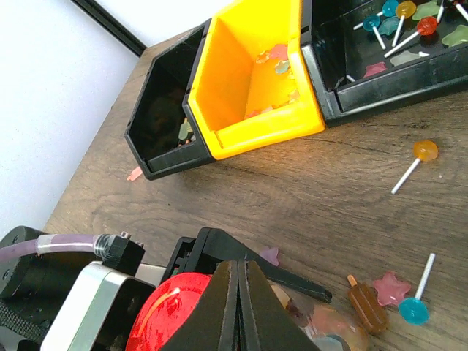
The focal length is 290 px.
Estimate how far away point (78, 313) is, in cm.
12.3
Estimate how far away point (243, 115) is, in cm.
34.0
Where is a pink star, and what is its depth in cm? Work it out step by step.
Location: (390, 289)
Opposite edges: (379, 303), (396, 279)
Size in the image = sqrt((396 - 379)**2 + (303 - 279)**2) = 29 px
True size ~ 1.9 cm
Depth = focal length * true size / size in the image = 290 * 1.9 / 29 = 19.0 cm
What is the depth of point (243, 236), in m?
0.27
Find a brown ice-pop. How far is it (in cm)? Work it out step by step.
Location: (373, 316)
Opposite edges: (355, 309), (376, 297)
Size in the image = sqrt((376 - 355)**2 + (309 - 297)**2) = 24 px
True size ~ 1.5 cm
Depth = focal length * true size / size in the image = 290 * 1.5 / 24 = 18.1 cm
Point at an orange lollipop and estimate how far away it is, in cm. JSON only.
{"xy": [425, 150], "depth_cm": 19.1}
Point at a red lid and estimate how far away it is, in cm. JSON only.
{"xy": [172, 301], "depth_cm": 11.1}
